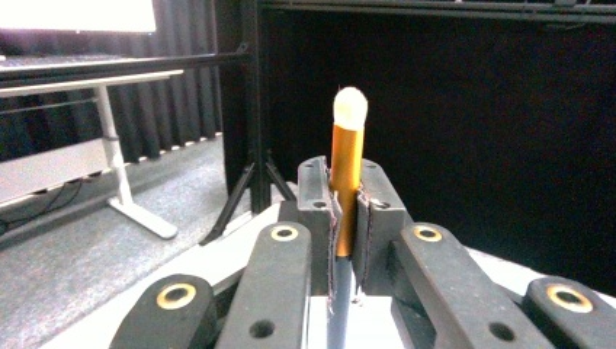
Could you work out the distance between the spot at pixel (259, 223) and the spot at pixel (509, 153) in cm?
92.5 centimeters

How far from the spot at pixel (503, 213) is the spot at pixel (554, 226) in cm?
15.0 centimeters

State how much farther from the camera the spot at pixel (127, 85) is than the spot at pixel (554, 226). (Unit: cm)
95.0 centimeters

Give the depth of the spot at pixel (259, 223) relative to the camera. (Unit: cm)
54.0 centimeters

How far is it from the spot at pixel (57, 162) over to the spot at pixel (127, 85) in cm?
82.6 centimeters

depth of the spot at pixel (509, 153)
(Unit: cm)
105.0 centimeters

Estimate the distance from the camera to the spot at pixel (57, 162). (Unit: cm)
135.7 centimeters

